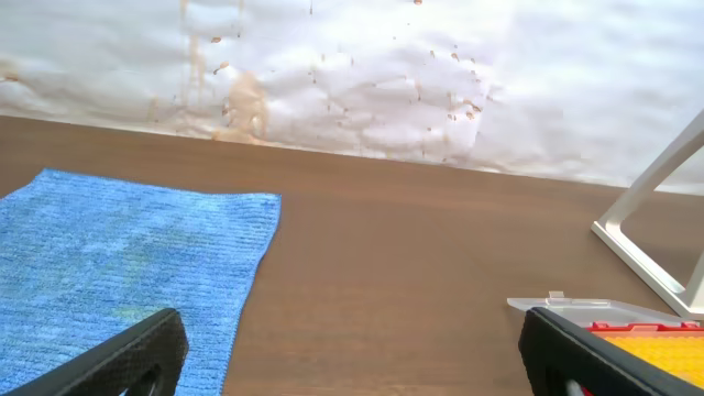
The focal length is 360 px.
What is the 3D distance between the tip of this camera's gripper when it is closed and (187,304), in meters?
0.247

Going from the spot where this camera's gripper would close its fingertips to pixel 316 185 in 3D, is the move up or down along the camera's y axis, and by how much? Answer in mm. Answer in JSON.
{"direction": "up", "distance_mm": 56}

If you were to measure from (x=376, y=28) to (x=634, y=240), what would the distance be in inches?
18.81

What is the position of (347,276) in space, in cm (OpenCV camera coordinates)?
(0.2, 7.7, 35.9)

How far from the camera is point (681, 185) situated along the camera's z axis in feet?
2.206

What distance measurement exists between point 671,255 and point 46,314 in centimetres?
70.0

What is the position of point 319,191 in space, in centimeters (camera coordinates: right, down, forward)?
(-3.5, -1.0, 49.4)

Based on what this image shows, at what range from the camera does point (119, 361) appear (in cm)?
7.6

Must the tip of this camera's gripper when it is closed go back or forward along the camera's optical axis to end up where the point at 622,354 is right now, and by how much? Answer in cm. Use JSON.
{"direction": "back", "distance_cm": 3.1}

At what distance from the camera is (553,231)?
48.9 cm

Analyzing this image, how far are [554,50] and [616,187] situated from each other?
0.295m

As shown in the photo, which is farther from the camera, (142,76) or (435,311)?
(142,76)

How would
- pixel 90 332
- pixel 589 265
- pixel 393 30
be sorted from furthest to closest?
pixel 393 30, pixel 589 265, pixel 90 332

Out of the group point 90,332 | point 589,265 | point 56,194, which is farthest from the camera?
point 589,265

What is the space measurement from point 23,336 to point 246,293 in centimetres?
15.8

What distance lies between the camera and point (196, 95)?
1.857 ft

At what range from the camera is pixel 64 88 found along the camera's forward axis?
0.559 metres

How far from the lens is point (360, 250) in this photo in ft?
1.302

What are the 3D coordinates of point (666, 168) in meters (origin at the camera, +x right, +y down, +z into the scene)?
(0.379, -0.036, 0.417)

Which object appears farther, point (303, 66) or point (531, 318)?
point (303, 66)

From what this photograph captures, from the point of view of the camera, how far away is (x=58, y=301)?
0.283 meters

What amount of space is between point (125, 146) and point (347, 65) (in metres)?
0.358

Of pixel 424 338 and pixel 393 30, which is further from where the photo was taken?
pixel 393 30

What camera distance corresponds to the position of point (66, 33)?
1.719 feet

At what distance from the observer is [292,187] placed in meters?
0.496

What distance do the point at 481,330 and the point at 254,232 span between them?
249 mm

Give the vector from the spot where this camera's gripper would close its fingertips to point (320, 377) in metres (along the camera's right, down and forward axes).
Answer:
(-0.018, 0.096, 0.166)
